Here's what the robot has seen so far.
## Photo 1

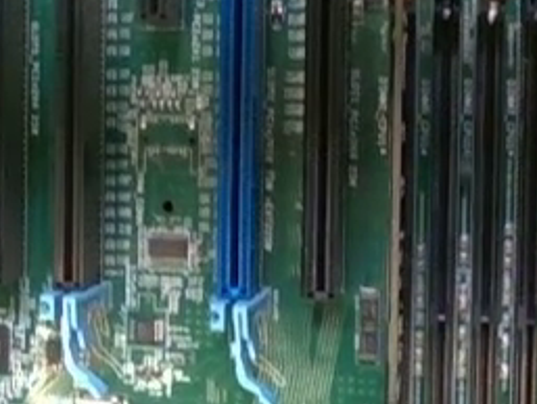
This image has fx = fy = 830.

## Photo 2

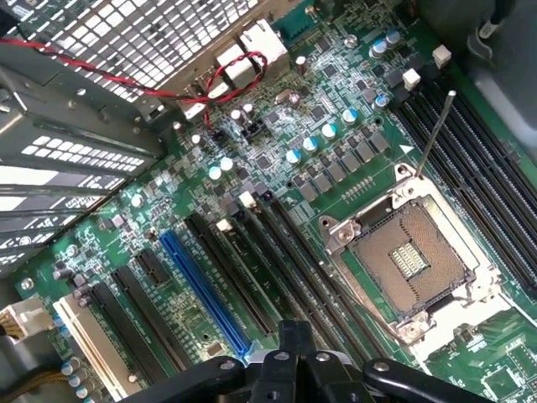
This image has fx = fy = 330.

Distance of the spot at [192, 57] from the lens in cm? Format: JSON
{"estimate_cm": 17.8}
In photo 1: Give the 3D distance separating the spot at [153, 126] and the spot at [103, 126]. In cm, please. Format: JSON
{"estimate_cm": 1.3}
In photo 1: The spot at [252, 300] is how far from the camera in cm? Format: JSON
{"estimate_cm": 19.7}
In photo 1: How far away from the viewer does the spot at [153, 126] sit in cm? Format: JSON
{"estimate_cm": 20.8}
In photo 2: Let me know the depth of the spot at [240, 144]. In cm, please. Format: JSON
{"estimate_cm": 21.3}
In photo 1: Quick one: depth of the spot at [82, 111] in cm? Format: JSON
{"estimate_cm": 20.4}
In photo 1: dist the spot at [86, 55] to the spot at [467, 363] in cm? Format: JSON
{"estimate_cm": 11.8}
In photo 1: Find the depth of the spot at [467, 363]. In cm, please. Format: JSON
{"estimate_cm": 19.7}
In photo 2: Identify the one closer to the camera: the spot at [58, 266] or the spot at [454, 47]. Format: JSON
{"estimate": "spot at [454, 47]"}
